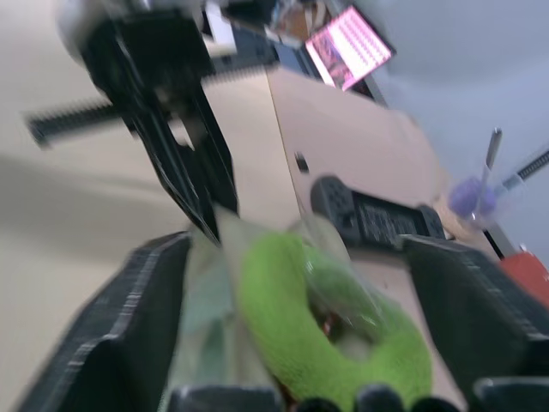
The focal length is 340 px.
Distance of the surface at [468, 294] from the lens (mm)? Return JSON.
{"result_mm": 71}
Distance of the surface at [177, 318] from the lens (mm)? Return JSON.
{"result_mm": 81}
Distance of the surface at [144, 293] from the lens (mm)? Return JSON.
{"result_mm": 66}
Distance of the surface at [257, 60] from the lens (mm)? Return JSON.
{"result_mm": 185}
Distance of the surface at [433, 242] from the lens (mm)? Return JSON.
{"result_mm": 90}
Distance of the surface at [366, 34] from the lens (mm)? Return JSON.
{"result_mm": 961}
